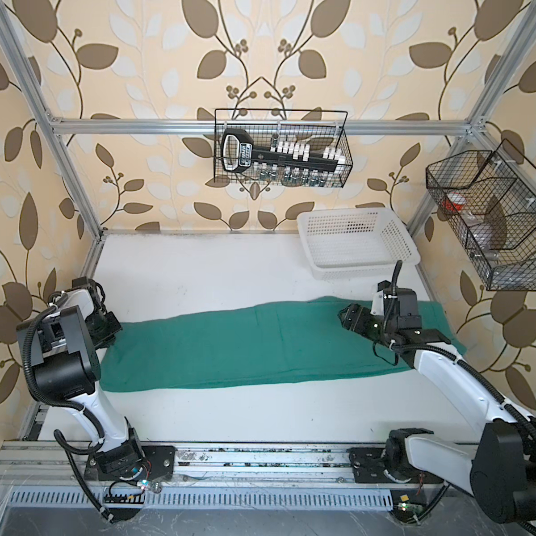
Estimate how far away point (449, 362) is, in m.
0.543
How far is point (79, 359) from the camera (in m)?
0.503
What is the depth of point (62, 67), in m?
0.832
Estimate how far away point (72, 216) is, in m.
1.115
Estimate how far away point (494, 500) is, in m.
0.422
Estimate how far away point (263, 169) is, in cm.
88.5
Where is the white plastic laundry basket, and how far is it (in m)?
(365, 242), 1.198 m
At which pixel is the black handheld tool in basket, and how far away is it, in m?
(239, 152), 0.861 m
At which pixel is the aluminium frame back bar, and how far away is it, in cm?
(60, 127), 92.7 cm
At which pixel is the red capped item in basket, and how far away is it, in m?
(454, 199), 0.890 m
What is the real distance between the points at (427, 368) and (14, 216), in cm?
97.0
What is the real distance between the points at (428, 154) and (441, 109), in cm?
14.6
